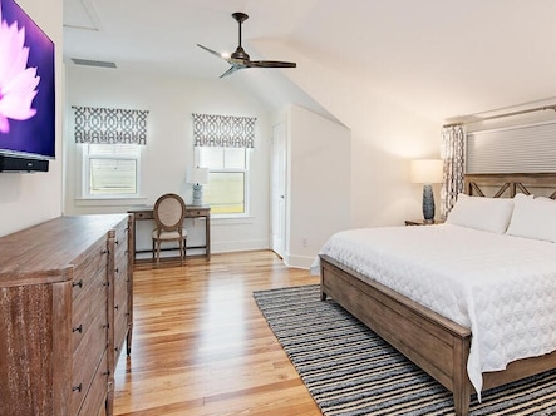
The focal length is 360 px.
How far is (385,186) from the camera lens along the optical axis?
15.8 ft

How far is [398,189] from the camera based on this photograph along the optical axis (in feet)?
16.0

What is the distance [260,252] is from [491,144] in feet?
12.2

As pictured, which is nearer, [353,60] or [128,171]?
[353,60]

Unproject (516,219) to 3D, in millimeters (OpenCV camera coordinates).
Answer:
(2205, 107, 3141)

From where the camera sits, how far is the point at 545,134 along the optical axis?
3.36 metres

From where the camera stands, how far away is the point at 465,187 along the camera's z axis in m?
4.34

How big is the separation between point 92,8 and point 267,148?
3.26 m

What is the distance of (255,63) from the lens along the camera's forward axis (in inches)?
129

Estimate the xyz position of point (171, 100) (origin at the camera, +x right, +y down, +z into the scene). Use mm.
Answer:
(-1611, -1669, 5553)

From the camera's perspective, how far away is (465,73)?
3.31 m

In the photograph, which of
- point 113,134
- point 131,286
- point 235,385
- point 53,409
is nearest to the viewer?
point 53,409

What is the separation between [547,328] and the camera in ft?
6.53

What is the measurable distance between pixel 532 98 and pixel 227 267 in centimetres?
414

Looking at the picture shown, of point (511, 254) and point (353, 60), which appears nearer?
point (511, 254)

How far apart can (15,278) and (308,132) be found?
13.4 ft

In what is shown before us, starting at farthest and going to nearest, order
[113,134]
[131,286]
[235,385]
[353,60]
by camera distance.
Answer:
[113,134], [353,60], [131,286], [235,385]

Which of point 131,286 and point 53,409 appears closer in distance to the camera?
point 53,409

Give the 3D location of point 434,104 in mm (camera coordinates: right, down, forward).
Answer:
(1999, -1317, 4279)

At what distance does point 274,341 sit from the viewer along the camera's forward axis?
2889 mm

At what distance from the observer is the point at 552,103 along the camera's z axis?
3.22 m

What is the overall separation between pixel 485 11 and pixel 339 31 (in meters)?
1.37

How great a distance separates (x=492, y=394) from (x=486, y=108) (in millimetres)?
3107
